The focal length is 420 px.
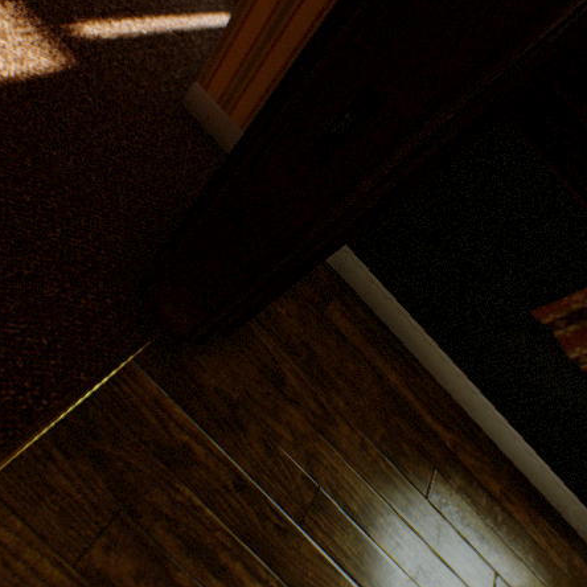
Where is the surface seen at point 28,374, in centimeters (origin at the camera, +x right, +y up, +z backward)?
(-76, -22, -134)

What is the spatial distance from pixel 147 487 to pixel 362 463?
2.83ft

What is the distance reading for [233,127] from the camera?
205 centimetres

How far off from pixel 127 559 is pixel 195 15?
2.72m

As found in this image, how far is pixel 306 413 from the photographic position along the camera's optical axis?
5.85 feet

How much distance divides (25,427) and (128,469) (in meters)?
0.31

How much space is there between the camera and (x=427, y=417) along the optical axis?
2.15 m

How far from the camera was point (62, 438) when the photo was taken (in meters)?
1.32

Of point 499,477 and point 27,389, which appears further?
point 499,477

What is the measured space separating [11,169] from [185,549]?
1.37m

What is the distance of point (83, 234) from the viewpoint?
159 centimetres

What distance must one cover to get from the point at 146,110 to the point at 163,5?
898 millimetres

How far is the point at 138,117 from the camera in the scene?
76.5 inches

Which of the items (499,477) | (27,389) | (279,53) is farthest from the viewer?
(499,477)

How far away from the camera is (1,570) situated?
1.16 metres

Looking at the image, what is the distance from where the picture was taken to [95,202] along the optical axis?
1.66 metres

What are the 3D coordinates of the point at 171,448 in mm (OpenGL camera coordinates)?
(-381, -487, -1464)

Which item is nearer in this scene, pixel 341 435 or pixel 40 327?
pixel 40 327

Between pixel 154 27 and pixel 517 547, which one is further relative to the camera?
pixel 154 27

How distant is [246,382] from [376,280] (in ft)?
2.79

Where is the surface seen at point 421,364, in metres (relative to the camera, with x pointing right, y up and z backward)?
(0.70, -0.38, -2.29)

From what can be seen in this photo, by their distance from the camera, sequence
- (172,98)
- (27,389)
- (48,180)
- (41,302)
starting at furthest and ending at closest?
(172,98) → (48,180) → (41,302) → (27,389)

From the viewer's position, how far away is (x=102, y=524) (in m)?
1.30
